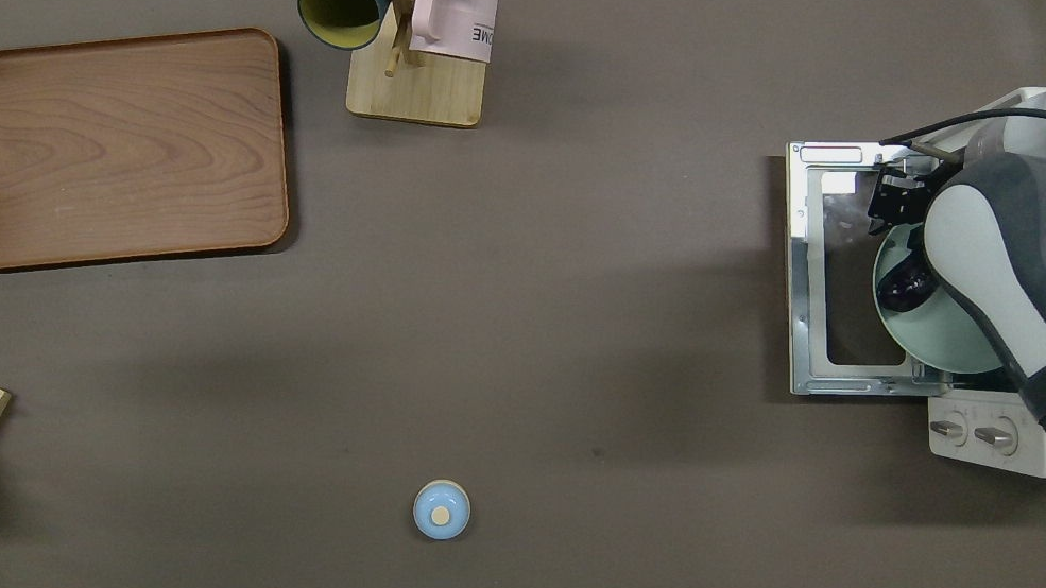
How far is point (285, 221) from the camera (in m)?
0.850
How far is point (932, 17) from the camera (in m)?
0.884
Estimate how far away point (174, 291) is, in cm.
84.8
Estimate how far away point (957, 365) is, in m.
0.774
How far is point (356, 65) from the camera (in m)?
0.870
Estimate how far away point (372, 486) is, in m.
0.835
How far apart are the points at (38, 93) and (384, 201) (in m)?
0.440
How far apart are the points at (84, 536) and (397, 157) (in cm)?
56.2
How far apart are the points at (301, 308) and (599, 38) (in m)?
0.485
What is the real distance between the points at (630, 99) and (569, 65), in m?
0.084
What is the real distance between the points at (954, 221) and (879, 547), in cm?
52.3
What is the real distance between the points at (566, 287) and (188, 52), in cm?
53.4
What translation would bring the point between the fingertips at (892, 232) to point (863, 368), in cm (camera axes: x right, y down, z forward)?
-0.5, 14.9, 4.7
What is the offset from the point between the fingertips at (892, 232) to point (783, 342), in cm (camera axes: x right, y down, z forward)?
-8.5, 12.1, 7.2
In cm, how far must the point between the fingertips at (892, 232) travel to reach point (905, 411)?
22.4
